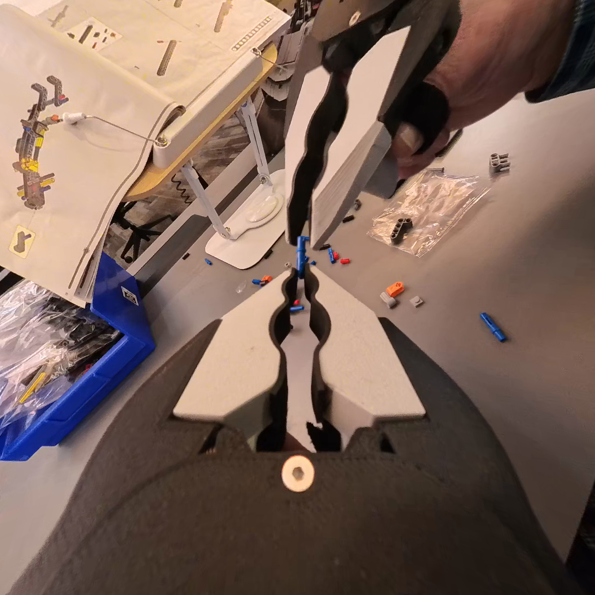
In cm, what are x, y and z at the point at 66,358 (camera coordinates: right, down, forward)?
(-30.4, 8.0, 34.3)

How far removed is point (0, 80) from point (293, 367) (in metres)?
0.404

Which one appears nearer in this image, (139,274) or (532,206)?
(532,206)

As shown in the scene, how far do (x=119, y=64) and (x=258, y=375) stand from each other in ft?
1.322

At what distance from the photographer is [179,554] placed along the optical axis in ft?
0.133

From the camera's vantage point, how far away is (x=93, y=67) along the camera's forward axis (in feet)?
0.869

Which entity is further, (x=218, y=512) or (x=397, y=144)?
(x=397, y=144)

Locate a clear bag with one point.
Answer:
(431,211)

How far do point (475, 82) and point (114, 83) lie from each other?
0.329 meters

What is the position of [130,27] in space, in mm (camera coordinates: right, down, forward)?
(-199, -323, 308)

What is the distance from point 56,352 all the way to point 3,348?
0.156 feet

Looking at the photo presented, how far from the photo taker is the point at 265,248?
0.388 meters

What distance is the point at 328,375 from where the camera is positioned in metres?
0.073

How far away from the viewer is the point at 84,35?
29.1 cm

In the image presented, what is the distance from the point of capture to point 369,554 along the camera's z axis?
0.040 meters

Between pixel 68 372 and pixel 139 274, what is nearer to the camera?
pixel 68 372

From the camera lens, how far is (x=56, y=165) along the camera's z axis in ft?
0.842

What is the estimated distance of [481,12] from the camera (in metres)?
0.127
